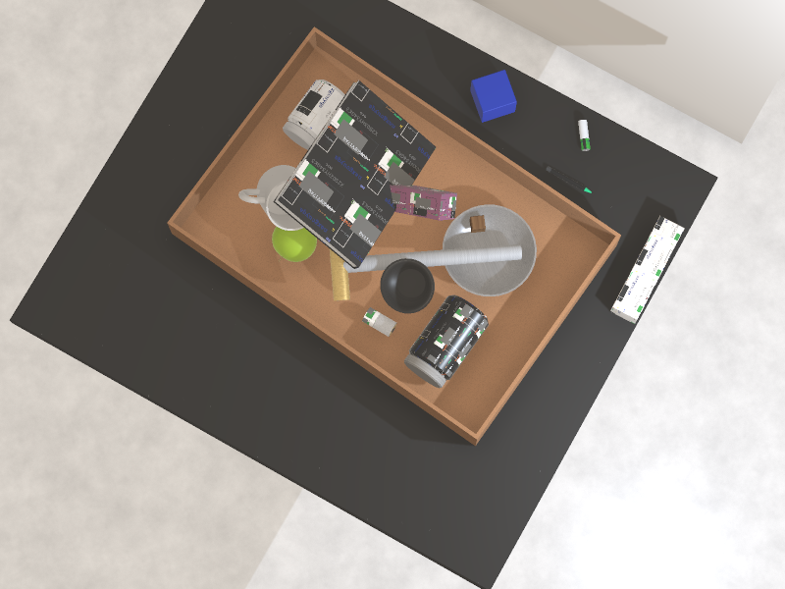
The block at [477, 224] lies at roughly 3.43 m from the camera.
The image puts the box at [647, 269] at a depth of 3.42 m.
The hammer at [424, 257] lies at roughly 3.39 m from the camera.
